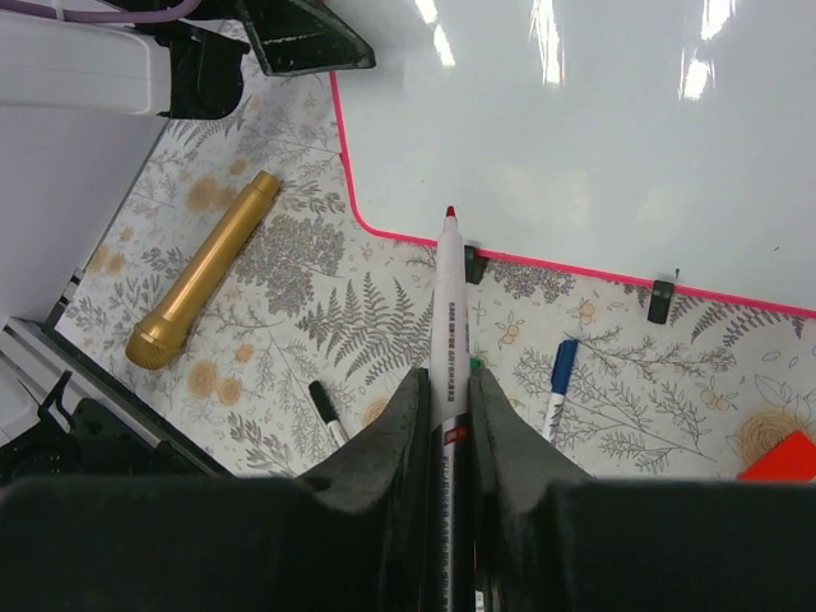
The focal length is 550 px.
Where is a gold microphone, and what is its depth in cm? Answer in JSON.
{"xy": [156, 343], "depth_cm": 54.4}
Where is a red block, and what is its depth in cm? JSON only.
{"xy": [794, 462], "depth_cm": 34.0}
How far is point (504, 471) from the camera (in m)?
0.080
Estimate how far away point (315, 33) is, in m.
0.370
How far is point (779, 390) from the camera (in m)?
0.364
